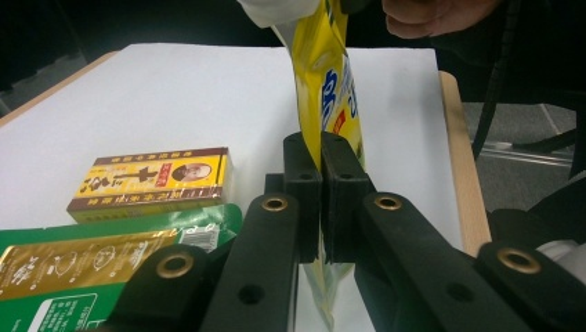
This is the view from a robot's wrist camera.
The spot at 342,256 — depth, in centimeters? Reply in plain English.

From the lens, the spot at 342,256 is about 9 cm away.

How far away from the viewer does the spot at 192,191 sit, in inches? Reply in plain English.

The spot at 192,191 is at a depth of 9 in.

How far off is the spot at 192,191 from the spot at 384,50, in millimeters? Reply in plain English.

The 3D distance between the spot at 384,50 and the spot at 192,191 comes to 365 mm.

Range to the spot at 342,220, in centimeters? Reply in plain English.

The spot at 342,220 lies at roughly 8 cm from the camera.

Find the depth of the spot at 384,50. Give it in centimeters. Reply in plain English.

Seen from the camera, the spot at 384,50 lies at a depth of 45 cm.

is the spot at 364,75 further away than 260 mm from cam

Yes.

